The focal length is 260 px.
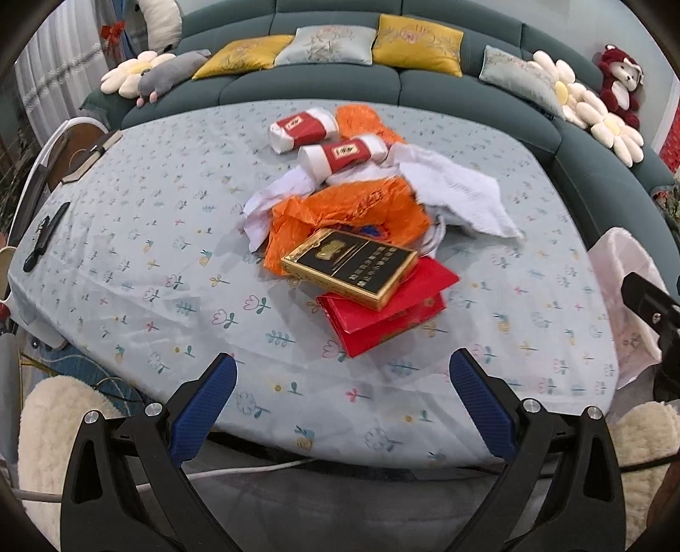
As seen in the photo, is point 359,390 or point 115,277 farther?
point 115,277

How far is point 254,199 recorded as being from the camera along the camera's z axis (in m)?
0.221

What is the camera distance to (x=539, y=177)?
13.60 inches

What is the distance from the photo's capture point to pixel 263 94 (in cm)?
78.0

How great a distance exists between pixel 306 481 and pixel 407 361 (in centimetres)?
12.1

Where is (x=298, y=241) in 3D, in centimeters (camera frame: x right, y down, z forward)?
(-3.9, -3.1, 23.4)

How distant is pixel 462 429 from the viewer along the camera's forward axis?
156 mm

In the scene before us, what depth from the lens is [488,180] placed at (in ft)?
0.958

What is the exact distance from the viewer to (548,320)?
0.202 metres

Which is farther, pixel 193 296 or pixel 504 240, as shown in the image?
pixel 504 240

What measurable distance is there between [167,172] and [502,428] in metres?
0.493

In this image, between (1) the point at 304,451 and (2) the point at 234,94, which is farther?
(2) the point at 234,94

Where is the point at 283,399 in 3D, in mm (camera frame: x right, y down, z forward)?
(-42, 90, 172)

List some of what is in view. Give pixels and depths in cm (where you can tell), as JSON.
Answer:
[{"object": "table", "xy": [148, 237], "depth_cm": 25.9}, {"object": "dark remote", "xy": [43, 237]}, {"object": "orange plastic bag", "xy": [352, 208], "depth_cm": 23.3}, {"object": "orange wad", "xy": [361, 121], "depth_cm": 35.5}]

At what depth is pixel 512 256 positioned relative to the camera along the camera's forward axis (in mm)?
246

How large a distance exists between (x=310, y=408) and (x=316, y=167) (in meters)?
0.235

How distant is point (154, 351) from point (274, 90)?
0.963 m

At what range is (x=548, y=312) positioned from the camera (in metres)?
0.207
